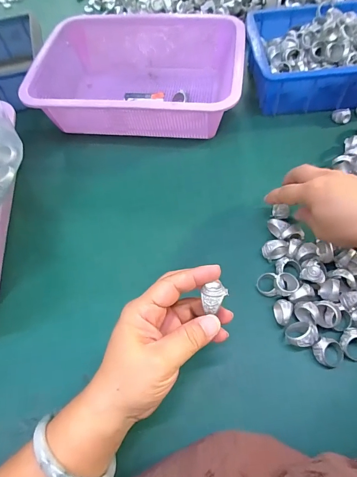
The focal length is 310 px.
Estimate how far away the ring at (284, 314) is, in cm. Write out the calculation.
Opposite edges: (283, 299), (283, 326)
True size ≈ 2.8 cm
Apparent size = 326 - 299 = 27 px
Depth = focal length × true size / apparent size = 310 × 2.8 / 27 = 32.1 cm
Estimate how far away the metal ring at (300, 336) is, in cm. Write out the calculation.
Opposite edges: (284, 334), (319, 334)
True size ≈ 3.4 cm
Apparent size = 319 - 284 = 35 px
Depth = focal length × true size / apparent size = 310 × 3.4 / 35 = 30.1 cm
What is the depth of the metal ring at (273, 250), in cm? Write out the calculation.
Opposite edges: (261, 250), (288, 250)
True size ≈ 3.0 cm
Apparent size = 288 - 261 = 27 px
Depth = focal length × true size / apparent size = 310 × 3.0 / 27 = 34.4 cm
